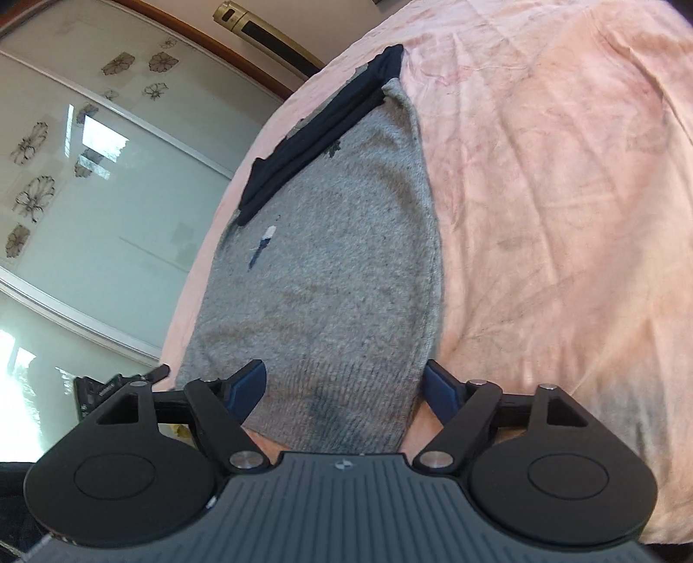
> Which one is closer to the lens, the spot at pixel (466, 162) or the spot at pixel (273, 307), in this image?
The spot at pixel (466, 162)
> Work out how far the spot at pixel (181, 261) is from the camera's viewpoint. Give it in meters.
~0.992 m
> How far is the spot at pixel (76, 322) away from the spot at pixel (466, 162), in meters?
~0.994 m
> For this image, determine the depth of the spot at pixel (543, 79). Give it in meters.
~0.149 m
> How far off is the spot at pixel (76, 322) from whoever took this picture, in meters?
~0.689 m
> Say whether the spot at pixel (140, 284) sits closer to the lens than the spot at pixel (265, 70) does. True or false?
True
